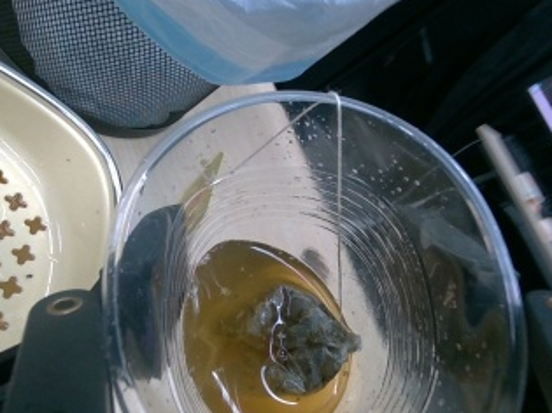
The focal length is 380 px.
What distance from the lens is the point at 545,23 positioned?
1.799 m

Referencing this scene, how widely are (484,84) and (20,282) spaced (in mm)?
2254

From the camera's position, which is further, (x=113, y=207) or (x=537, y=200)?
(x=537, y=200)

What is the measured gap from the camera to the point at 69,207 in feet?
0.469

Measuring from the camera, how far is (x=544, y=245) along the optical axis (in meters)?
1.425

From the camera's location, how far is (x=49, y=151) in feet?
0.466

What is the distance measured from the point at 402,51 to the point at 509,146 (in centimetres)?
58.3

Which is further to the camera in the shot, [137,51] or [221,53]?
[137,51]

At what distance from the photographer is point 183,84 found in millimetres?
291

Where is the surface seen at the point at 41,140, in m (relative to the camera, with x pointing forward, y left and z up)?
(0.141, 0.090, 0.025)

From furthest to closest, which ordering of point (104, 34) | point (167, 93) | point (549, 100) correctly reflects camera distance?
point (549, 100), point (167, 93), point (104, 34)

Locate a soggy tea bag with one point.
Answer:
(300, 342)

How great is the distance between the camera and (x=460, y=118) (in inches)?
80.95

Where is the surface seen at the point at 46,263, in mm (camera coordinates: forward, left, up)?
(137, 86, -21)

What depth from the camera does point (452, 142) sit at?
2094mm

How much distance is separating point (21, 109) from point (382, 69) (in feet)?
6.048

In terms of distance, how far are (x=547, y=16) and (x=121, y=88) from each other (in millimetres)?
2172

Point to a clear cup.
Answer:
[312, 259]

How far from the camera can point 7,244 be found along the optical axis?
0.130 meters
